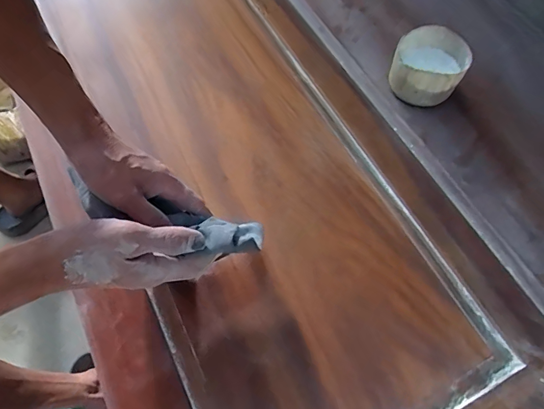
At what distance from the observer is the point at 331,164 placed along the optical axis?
0.527 metres

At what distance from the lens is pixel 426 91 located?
52.7cm

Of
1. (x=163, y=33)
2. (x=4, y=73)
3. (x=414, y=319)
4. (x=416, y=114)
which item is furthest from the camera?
(x=163, y=33)

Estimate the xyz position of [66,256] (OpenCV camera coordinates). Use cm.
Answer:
(-15.0, 3.8, 28.0)

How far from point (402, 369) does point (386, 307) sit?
6.7 cm

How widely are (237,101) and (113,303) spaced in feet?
1.069

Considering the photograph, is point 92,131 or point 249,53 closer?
point 92,131

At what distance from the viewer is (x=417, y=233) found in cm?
48.3

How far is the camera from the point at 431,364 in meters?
0.419

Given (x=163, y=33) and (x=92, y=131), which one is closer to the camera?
(x=92, y=131)

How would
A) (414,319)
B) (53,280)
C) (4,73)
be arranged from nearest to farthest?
(53,280) < (4,73) < (414,319)

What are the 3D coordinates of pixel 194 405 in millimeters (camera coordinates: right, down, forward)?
(-83, 215, 409)

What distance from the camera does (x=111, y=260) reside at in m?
0.292

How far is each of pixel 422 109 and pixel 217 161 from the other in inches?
12.12

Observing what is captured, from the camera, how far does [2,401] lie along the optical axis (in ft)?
1.740

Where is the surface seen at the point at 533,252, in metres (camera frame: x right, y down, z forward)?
(0.317, 0.058, 0.465)

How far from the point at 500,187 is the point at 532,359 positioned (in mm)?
208

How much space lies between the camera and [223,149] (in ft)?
1.774

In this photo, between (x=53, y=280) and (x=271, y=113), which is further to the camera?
(x=271, y=113)

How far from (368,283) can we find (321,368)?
11.2cm

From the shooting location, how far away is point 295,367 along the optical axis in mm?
420

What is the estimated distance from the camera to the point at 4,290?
262 millimetres

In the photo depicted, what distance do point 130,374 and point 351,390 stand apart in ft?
0.783
